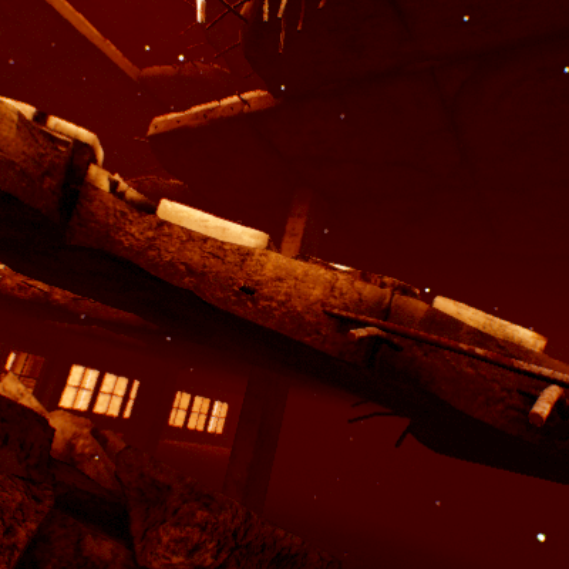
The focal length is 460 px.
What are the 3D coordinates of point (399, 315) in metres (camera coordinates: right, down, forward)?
(0.45, 0.12, 1.86)

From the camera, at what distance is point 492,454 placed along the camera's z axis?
3436 millimetres

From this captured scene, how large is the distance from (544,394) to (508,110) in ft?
16.0

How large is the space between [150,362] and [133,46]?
9790mm

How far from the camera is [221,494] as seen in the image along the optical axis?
2.61 metres

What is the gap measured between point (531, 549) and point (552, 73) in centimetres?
1068

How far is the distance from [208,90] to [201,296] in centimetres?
979

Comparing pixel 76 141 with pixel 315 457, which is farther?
pixel 315 457

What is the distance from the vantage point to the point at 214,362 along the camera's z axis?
332 inches

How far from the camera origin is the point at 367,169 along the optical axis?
6853 mm

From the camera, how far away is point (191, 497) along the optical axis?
2.57 meters

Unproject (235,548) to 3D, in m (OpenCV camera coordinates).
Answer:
(-0.29, 1.49, 2.61)

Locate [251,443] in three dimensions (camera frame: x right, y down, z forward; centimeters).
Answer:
(-51, 228, 662)

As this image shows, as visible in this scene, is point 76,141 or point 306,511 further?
point 306,511

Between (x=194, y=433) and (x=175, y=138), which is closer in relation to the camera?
(x=175, y=138)

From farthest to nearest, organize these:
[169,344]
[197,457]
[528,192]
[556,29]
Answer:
[197,457] > [169,344] > [528,192] > [556,29]

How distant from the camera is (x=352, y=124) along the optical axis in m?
5.85

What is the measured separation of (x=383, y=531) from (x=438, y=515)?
1846 mm

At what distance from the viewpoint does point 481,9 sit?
151 inches

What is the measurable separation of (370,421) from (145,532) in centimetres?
1197

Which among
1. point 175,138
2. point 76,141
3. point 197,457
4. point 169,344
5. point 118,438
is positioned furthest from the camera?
point 197,457

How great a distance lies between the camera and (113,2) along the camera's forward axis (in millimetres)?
12240

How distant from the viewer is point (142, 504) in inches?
106
